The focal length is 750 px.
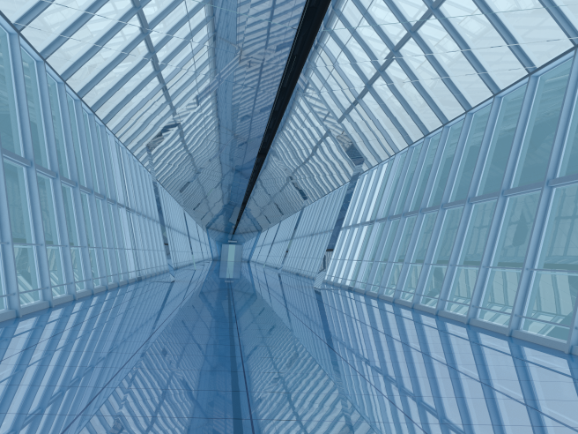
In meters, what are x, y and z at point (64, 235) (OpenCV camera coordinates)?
(-4.22, 0.28, 14.99)

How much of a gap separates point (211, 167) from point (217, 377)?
21.0 metres

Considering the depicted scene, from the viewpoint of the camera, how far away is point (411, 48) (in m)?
10.4

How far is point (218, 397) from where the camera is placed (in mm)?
5684

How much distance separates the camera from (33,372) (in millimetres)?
6403

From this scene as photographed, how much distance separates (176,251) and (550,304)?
21602 millimetres

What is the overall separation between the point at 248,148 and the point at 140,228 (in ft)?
22.4

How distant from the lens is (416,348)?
9.28m

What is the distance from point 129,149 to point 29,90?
19.4 feet

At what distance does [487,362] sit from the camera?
8326 mm

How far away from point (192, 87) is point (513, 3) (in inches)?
277

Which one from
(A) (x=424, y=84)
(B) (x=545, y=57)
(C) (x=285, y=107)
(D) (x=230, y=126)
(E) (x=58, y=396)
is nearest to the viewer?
(E) (x=58, y=396)

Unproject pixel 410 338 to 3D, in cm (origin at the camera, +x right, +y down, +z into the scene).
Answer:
(161, 152, 1051)

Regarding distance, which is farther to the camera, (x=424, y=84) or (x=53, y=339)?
(x=424, y=84)

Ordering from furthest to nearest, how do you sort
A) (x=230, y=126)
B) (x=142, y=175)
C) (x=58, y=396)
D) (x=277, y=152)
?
(x=142, y=175) > (x=277, y=152) > (x=230, y=126) > (x=58, y=396)

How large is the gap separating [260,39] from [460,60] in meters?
3.75

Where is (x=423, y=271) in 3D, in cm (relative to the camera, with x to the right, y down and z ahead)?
(303, 116, 1753)

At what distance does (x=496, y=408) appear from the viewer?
5.68 m

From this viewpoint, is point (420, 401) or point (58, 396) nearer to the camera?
point (58, 396)

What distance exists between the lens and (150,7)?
9458 mm

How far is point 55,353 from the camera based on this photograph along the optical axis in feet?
24.8

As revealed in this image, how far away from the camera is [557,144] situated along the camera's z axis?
461 inches

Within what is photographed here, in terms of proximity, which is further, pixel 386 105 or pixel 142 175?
pixel 142 175
